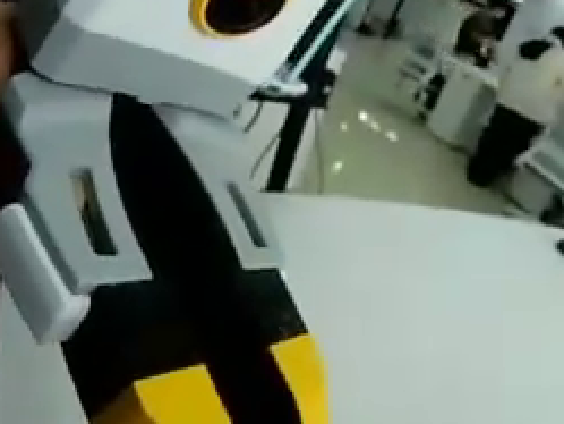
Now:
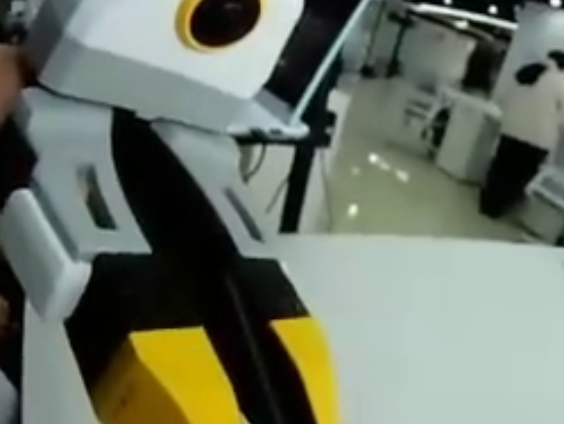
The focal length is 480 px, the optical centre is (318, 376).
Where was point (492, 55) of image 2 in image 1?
[488, 21]
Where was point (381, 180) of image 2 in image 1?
[370, 138]
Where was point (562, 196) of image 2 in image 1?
[554, 171]
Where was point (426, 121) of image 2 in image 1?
[420, 83]
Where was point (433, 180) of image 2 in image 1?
[422, 142]
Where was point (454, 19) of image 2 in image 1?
out of view
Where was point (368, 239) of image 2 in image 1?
[360, 204]
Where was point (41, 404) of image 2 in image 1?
[18, 367]
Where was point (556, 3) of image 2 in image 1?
out of view
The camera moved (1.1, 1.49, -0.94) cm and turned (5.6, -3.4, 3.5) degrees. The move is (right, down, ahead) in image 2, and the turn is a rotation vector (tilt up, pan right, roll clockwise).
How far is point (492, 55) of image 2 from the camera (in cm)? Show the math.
In image 1: (488, 21)
Lens distortion: too large to triangulate
Estimated depth ≈ 433.8 cm
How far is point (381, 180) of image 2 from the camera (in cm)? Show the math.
In image 1: (370, 138)
Lens distortion: too large to triangulate
Estimated depth ≈ 337.9 cm
